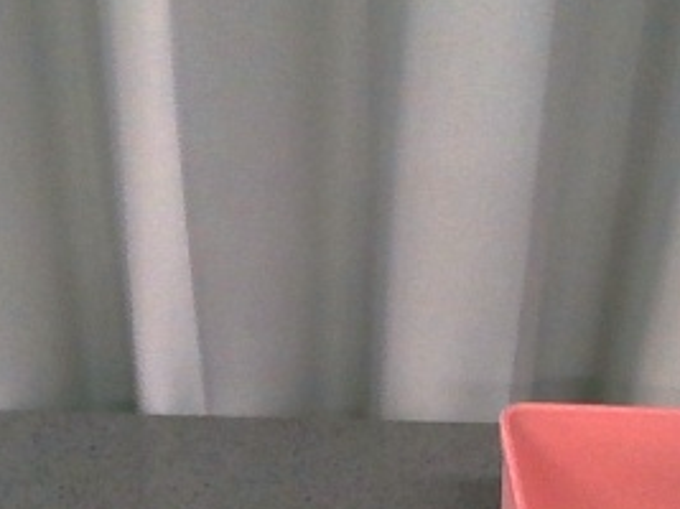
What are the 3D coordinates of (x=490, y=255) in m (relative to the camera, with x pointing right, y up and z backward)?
(0.089, -0.002, -0.611)

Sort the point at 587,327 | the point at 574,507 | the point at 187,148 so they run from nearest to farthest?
the point at 574,507
the point at 187,148
the point at 587,327

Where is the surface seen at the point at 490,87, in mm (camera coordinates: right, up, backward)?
(82, 90, -567)

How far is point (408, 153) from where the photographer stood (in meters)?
0.59

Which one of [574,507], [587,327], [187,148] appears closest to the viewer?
[574,507]

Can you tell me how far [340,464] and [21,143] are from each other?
270mm

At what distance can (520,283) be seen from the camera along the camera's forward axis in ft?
2.02

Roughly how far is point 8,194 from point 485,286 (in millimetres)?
293

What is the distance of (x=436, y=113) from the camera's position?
1.896 feet

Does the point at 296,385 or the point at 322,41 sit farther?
the point at 296,385

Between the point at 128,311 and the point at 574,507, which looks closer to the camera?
the point at 574,507

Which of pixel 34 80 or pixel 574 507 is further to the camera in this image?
pixel 34 80

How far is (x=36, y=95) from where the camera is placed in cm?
60.0

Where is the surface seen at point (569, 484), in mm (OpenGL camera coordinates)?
(111, -111, -484)

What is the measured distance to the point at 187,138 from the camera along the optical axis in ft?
1.87

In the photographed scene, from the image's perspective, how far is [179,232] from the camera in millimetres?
602

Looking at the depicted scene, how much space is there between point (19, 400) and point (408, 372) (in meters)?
0.26

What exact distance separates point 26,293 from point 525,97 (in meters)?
0.33

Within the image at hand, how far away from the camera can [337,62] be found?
1.925 ft

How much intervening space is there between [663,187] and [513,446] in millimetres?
230

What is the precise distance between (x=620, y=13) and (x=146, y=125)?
0.27 meters

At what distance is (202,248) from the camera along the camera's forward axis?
60.1cm

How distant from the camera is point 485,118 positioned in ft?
1.89
